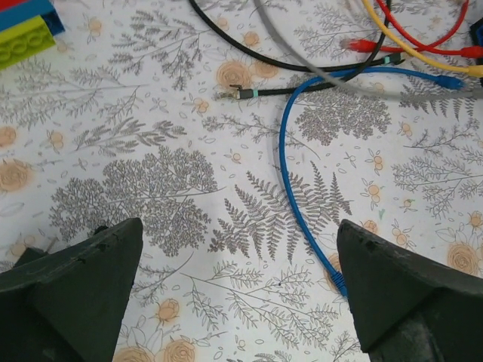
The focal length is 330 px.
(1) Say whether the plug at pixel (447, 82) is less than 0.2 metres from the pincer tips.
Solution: No.
